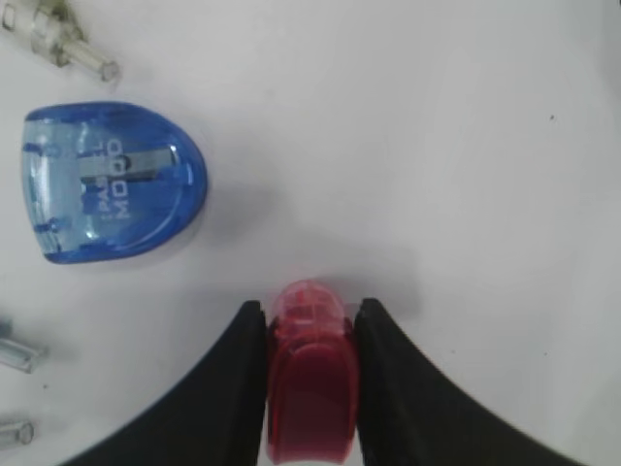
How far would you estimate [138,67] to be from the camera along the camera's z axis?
12.4cm

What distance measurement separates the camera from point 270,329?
0.356 feet

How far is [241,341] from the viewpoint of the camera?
0.310ft

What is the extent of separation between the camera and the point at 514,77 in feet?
0.446

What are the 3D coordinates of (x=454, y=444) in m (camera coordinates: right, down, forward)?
(0.019, 0.030, 0.063)

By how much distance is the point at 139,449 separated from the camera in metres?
0.063

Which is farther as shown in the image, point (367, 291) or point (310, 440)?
point (367, 291)

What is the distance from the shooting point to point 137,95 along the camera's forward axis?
124 millimetres

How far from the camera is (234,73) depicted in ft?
0.416

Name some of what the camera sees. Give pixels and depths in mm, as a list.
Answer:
- red pencil sharpener (309, 375): 98 mm
- blue pencil sharpener (111, 184): 109 mm

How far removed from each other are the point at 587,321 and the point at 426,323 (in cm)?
5.0

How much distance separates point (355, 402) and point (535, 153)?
0.088m

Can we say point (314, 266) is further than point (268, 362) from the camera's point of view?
Yes

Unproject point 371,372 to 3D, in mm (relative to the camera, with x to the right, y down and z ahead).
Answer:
(12, 31, 94)

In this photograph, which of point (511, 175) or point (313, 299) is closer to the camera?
point (313, 299)

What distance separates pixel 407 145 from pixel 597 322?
0.260 feet

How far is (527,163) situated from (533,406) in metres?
0.072

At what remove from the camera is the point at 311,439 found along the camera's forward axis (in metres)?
0.103
